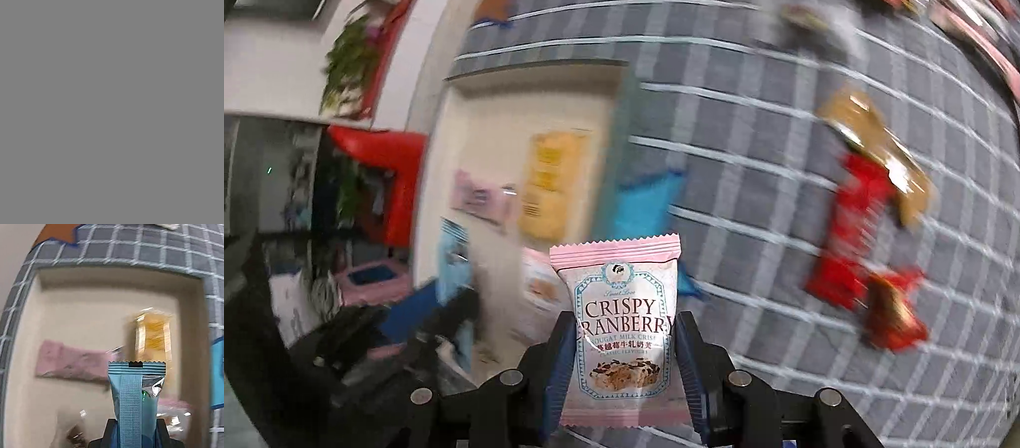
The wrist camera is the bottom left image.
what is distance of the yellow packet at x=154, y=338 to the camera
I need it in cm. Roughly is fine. The yellow packet at x=154, y=338 sits about 19 cm away.
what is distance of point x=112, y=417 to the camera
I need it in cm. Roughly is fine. Point x=112, y=417 sits about 17 cm away.
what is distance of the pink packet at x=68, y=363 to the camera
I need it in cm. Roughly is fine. The pink packet at x=68, y=363 sits about 19 cm away.
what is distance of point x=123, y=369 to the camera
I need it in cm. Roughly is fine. Point x=123, y=369 sits about 12 cm away.
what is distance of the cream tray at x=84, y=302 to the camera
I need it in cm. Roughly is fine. The cream tray at x=84, y=302 sits about 22 cm away.
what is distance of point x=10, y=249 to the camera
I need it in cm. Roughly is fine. Point x=10, y=249 sits about 102 cm away.
